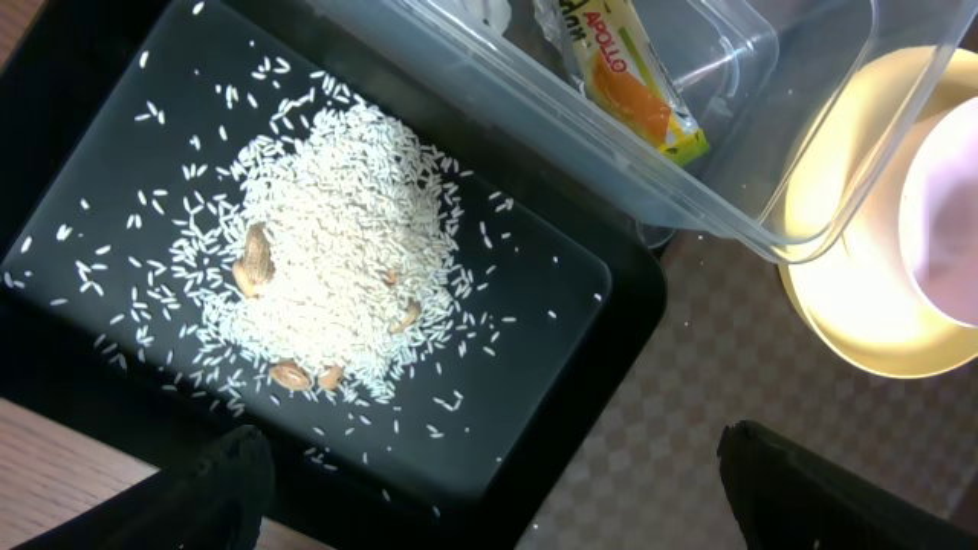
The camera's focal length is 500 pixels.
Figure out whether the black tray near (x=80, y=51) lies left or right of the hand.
left
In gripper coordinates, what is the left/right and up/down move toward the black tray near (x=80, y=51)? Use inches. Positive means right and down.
-6.6, -2.6
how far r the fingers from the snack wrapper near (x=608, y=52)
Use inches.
8.3
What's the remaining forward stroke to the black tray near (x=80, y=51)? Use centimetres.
14.7
